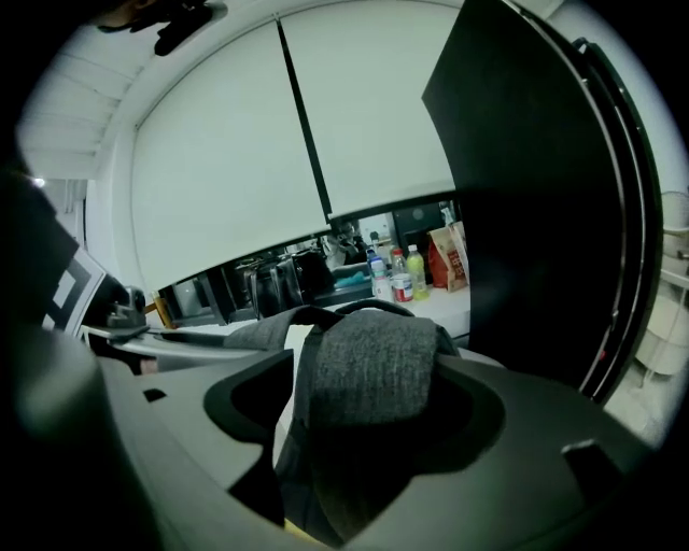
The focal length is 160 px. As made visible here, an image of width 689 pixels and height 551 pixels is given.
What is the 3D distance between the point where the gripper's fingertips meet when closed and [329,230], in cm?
58.6

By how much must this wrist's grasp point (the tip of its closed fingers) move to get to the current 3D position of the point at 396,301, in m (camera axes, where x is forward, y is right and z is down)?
(0.470, 0.195, 0.055)

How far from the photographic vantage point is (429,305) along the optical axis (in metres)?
0.554

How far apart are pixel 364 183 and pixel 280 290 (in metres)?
0.520

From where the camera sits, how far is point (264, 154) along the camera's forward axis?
1.904ft

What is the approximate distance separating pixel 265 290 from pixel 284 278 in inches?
3.83

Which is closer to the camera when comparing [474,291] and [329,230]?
[474,291]

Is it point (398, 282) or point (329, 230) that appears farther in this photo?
point (329, 230)

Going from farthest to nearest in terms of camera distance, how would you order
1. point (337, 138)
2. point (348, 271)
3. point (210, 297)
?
1. point (348, 271)
2. point (210, 297)
3. point (337, 138)

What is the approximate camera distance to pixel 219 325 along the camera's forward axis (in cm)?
86.5

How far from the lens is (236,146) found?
576 millimetres

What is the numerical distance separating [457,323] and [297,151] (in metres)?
0.884

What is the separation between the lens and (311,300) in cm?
65.4

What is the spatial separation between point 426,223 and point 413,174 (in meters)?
0.641

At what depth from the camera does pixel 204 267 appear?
728mm

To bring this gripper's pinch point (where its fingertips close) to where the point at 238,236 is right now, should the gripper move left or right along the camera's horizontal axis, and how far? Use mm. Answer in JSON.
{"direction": "left", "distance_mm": 496}

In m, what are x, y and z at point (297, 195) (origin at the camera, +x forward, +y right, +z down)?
(0.613, -0.197, -0.318)

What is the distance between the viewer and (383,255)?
102.2cm

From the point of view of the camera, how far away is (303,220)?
634 mm

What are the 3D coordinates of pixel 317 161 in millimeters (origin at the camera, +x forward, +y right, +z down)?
(577, -116, -449)

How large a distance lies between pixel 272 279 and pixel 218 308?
59.5cm

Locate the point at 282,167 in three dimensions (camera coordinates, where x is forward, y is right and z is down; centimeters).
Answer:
(59.0, -26.7, -44.6)

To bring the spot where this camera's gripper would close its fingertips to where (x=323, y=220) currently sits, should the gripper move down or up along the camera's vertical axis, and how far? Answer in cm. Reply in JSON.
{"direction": "up", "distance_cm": 26.4}

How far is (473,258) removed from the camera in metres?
0.353

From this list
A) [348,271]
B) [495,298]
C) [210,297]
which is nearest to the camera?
[495,298]

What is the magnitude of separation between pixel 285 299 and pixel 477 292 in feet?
2.040

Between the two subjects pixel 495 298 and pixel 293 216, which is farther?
pixel 293 216
